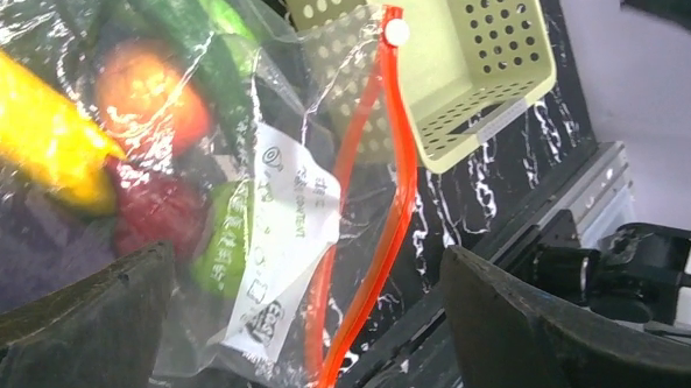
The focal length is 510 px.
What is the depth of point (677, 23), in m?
0.20
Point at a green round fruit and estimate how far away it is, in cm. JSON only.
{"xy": [217, 265], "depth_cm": 24.4}
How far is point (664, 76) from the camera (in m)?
0.64
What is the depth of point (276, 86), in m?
0.26
